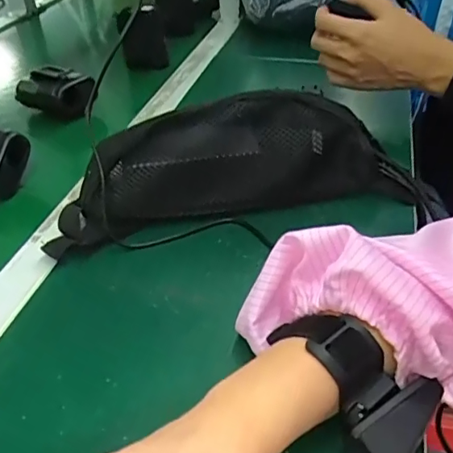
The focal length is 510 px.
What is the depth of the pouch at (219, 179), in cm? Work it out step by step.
Edges: (42, 250), (445, 209)
Real size ≈ 36.0 cm
Size in the image = sqrt((445 - 42)^2 + (250 - 209)^2) = 405 px
Depth = focal length * real size / size in the image = 510 * 36.0 / 405 = 45.3 cm
